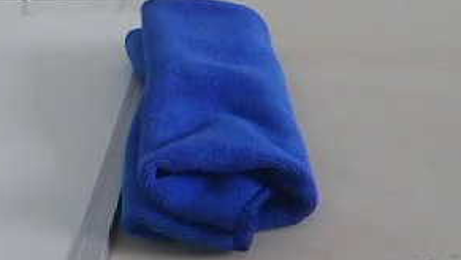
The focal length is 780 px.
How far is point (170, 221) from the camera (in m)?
0.34
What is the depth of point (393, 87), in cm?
42.9
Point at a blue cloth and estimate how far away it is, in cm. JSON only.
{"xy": [217, 168], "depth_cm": 34.4}
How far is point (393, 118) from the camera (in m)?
0.41
